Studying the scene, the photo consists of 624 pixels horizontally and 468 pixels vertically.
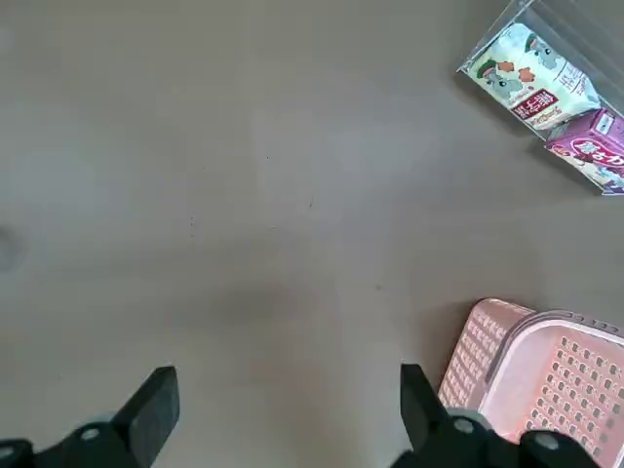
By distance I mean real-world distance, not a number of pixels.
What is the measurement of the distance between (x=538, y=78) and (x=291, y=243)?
411 mm

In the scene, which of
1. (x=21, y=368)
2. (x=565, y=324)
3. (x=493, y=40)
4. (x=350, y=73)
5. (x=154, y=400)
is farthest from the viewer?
(x=21, y=368)

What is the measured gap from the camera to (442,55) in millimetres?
581

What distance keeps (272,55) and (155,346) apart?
0.513 m

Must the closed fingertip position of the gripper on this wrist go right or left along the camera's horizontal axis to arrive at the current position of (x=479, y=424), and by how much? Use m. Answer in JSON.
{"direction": "right", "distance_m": 0.051}

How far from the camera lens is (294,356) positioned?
64.0 cm

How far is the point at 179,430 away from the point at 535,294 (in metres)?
0.654

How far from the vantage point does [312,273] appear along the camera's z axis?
62.2 centimetres

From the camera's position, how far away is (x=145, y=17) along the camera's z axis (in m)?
0.573

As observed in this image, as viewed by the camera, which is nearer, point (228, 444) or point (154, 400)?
point (154, 400)

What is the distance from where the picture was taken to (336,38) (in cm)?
57.7

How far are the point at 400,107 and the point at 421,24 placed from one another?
0.419ft

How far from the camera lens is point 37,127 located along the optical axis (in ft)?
1.944

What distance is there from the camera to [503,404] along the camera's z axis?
0.644 m

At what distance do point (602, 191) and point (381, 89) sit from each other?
395 millimetres

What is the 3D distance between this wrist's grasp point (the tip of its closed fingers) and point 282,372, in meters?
0.522

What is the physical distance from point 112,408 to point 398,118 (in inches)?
27.00

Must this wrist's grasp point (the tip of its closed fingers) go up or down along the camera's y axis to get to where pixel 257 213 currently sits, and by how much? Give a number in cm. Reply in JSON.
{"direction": "up", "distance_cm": 9.1}

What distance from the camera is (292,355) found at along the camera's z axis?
2.098 ft

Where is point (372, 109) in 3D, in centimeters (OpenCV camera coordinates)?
(9.4, -19.8, 59.1)

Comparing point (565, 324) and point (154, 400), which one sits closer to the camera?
point (154, 400)

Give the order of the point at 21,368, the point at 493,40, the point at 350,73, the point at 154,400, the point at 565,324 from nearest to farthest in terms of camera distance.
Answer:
the point at 154,400
the point at 565,324
the point at 493,40
the point at 350,73
the point at 21,368

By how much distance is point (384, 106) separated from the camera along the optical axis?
59.0 centimetres

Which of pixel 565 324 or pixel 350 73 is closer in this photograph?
pixel 565 324

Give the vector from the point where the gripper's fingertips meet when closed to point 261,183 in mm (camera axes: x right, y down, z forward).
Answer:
(-74, -137, 448)

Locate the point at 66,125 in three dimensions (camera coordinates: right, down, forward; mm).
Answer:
(-390, -175, 593)

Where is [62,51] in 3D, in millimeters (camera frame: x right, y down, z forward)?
(-387, -285, 579)
